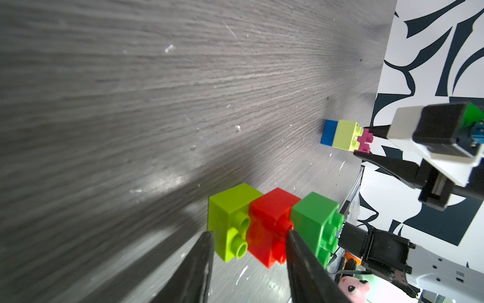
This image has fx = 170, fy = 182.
1. Alignment to the green brick @ (313, 212), two components please: lateral and vertical. A rough figure will do.
Pointing the fingers straight at the green brick @ (313, 212) calls for a shift of 38mm to the right and 13mm up.
2. Alignment to the lime brick @ (230, 209), two components please: lateral and vertical. A rough figure will do.
Pointing the fingers straight at the lime brick @ (230, 209) calls for a shift of 9mm to the left and 19mm up.
3. How far does the hand have to reach forward to get level with the green brick @ (313, 212)? A rough figure will do.
Projected onto the approach axis, the distance from the fingertips to the green brick @ (313, 212) comes to 7mm.
